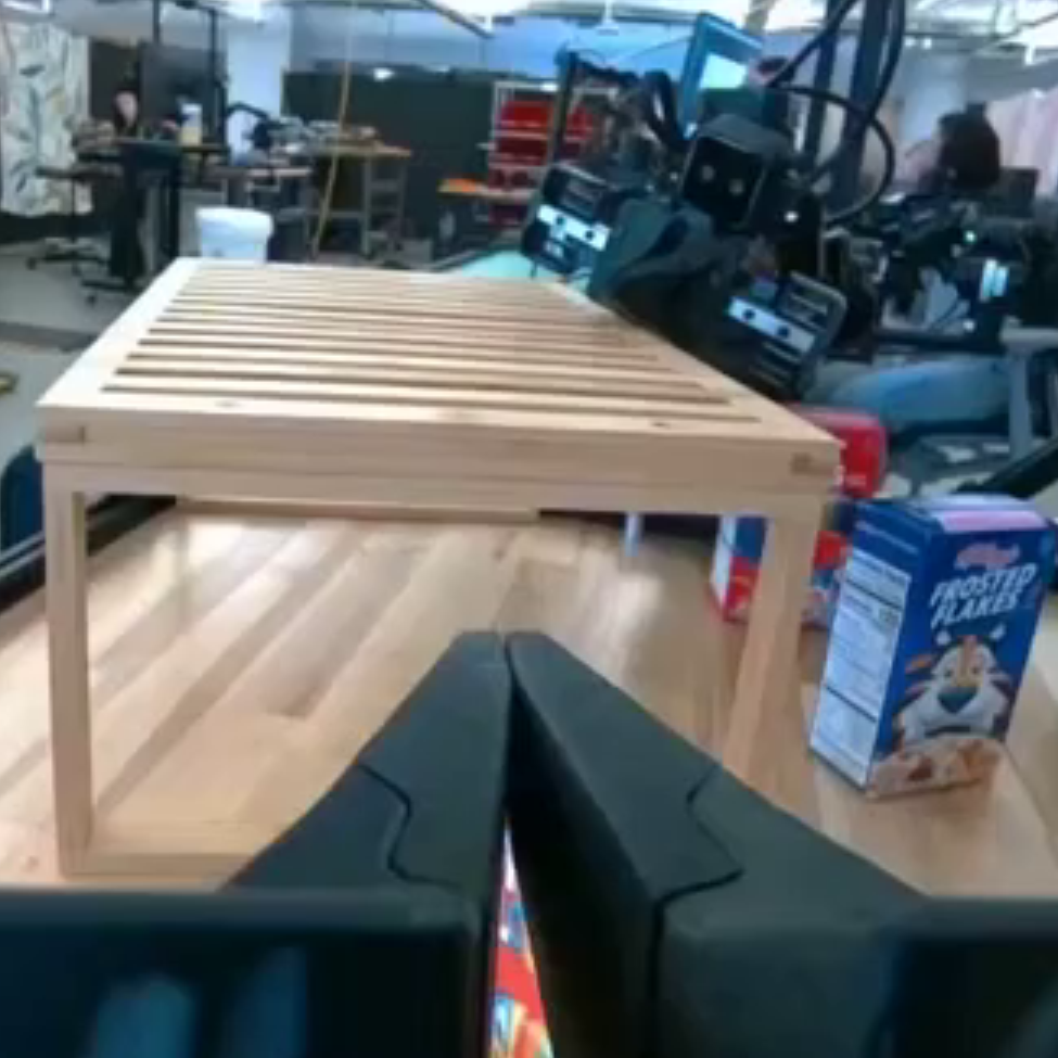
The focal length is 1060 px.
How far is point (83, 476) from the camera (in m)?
0.314
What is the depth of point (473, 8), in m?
4.901
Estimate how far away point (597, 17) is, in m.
4.862
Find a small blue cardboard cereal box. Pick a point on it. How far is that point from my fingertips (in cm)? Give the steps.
Where the fingertips would meet: pixel (515, 686), depth ≈ 11.0 cm
Small blue cardboard cereal box: pixel (948, 568), depth ≈ 41.0 cm
Ahead = object depth − fingertip depth = 41.0 − 11.0 = 30.0 cm
Right of the fingertips ≈ 19.7 cm
Down from the fingertips ≈ 0.7 cm
Total distance = √(ahead² + right² + down²) = √(30.0² + 19.7² + 0.7²) = 35.9 cm
